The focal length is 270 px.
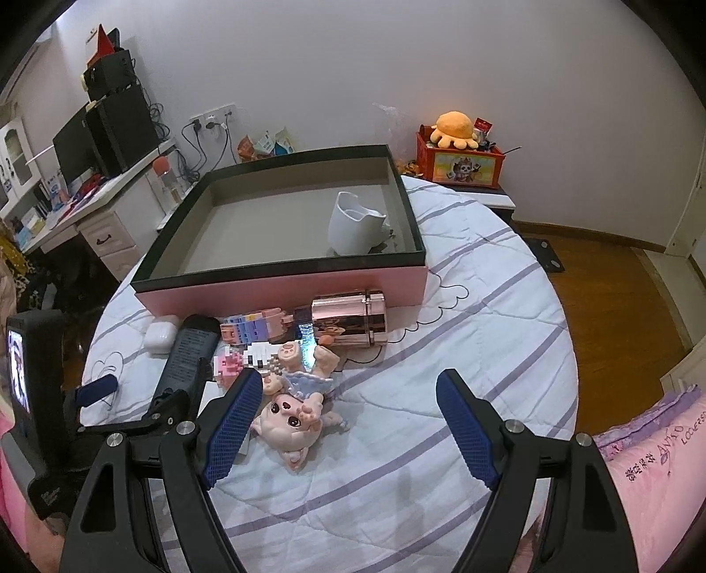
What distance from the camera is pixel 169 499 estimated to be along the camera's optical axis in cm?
4.3

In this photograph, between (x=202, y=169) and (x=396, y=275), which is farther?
(x=202, y=169)

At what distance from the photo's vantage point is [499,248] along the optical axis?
26.4cm

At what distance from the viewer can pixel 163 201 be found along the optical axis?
95.1 centimetres

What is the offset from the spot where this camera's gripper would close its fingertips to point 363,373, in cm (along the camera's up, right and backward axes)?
(-1.7, 1.1, -6.9)

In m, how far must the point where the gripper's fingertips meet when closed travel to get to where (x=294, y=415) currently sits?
0.05

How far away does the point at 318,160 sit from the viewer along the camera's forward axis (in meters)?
0.35

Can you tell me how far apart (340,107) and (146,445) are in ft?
3.94

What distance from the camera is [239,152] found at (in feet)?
3.16

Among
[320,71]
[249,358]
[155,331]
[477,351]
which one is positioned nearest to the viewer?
[249,358]

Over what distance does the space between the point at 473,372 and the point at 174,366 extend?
249 mm

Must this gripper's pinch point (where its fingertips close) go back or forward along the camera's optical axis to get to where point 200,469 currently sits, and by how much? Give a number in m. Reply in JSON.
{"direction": "back", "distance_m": 0.071}

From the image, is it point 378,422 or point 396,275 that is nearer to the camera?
point 378,422

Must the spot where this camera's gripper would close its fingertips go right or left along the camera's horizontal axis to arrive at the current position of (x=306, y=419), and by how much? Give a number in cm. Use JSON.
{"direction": "left", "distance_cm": 2.5}

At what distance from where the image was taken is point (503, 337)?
0.20 m

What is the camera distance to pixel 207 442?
66mm

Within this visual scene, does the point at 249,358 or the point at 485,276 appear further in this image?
the point at 485,276

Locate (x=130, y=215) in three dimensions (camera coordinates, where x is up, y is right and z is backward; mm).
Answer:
(340, -854, -780)

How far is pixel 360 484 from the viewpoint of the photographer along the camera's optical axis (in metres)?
0.15

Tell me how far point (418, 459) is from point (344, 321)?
0.356 ft

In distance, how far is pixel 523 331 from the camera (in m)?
0.20

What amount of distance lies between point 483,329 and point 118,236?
3.946 ft

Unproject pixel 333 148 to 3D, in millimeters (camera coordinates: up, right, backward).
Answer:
(214, -19, -337)

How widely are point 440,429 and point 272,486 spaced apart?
0.396 ft

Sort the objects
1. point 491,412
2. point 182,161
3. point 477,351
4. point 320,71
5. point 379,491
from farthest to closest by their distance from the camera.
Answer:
point 182,161 > point 320,71 > point 477,351 > point 379,491 > point 491,412

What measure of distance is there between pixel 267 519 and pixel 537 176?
159.9cm

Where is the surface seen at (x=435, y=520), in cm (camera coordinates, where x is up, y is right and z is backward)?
(-13.7, 5.5, -12.3)
